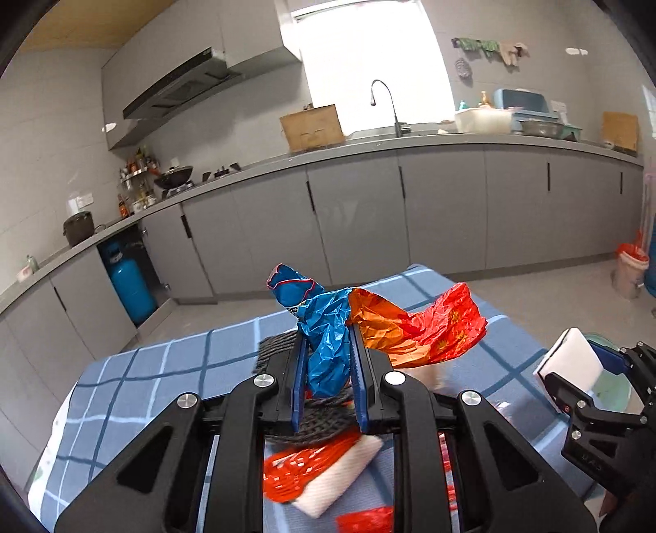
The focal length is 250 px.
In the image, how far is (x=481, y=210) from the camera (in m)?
1.036

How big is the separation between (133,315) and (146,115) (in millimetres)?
1556

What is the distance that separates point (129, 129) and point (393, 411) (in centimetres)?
239.2

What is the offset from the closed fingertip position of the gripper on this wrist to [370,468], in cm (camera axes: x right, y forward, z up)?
(4.7, 6.6, -16.8)

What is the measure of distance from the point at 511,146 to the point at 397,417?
4.342ft

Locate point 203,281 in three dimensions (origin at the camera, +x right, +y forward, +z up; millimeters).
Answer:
(-813, 1556, -82)

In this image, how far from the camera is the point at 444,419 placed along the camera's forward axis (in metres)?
0.059

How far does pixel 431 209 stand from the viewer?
1.092 meters

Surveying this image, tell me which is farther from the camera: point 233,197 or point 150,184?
point 150,184

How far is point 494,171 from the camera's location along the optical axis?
932mm

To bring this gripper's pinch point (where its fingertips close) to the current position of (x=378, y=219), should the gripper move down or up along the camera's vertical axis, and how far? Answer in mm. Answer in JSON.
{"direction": "up", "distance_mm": 272}

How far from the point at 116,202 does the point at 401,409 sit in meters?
2.479

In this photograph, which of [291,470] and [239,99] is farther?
[239,99]

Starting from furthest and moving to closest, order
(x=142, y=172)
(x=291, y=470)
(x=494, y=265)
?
(x=142, y=172)
(x=494, y=265)
(x=291, y=470)

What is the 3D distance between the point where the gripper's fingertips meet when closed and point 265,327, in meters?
0.347

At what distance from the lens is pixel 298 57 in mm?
1234

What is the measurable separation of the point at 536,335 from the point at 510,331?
0.799 meters

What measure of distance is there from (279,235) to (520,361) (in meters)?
1.202

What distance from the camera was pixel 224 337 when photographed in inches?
17.64

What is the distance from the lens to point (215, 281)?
5.050ft

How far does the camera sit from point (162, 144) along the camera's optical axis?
1715 mm

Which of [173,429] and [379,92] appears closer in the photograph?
[173,429]

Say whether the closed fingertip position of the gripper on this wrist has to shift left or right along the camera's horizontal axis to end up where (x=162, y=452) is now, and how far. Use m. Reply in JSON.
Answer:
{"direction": "left", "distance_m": 0.044}

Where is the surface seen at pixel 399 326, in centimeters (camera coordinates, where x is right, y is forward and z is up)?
(4.5, 14.4, -3.4)

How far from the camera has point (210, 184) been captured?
1.226 m

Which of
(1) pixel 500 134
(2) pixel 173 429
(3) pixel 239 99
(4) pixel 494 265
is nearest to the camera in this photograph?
(2) pixel 173 429

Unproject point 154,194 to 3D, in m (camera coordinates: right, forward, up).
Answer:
(-1.484, 1.773, 0.654)
